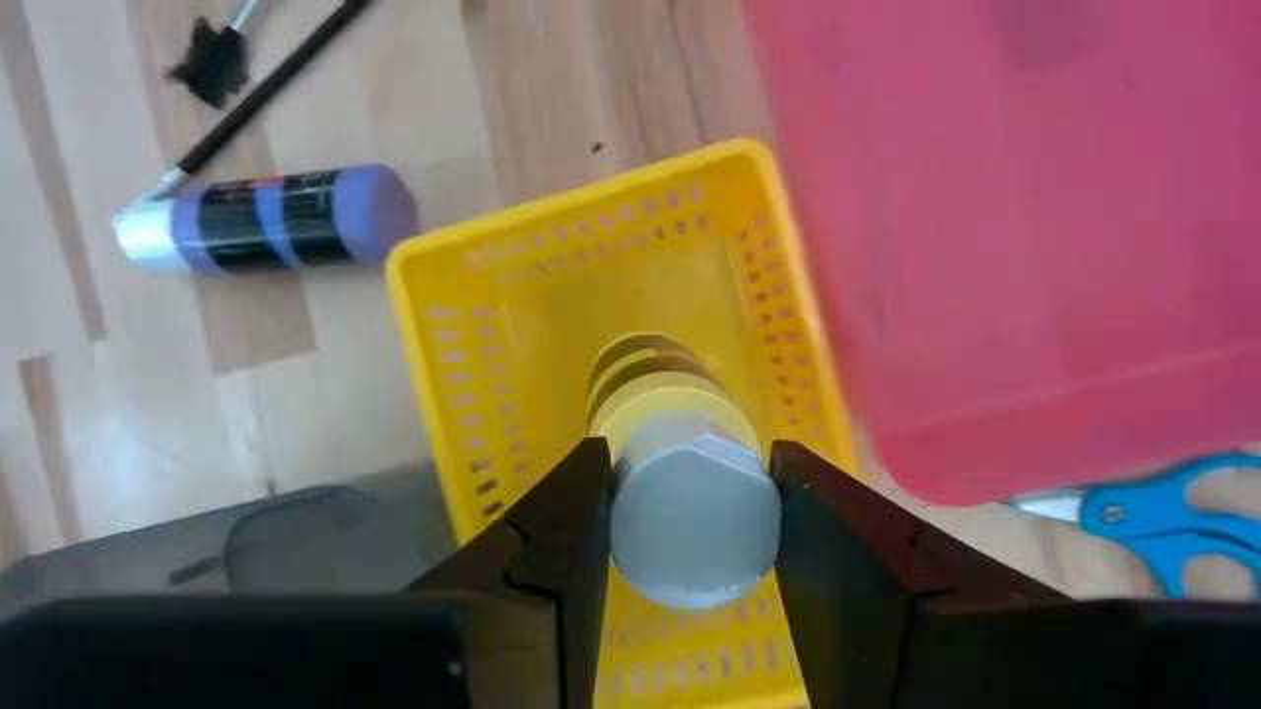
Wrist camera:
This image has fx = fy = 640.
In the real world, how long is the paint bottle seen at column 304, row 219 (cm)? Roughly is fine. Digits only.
11
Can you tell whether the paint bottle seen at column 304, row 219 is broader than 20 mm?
Yes
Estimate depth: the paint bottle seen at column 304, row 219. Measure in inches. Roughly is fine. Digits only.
8
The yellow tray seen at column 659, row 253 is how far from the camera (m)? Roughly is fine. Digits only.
0.23
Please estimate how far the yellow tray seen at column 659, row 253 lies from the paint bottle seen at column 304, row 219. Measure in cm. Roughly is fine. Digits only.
12
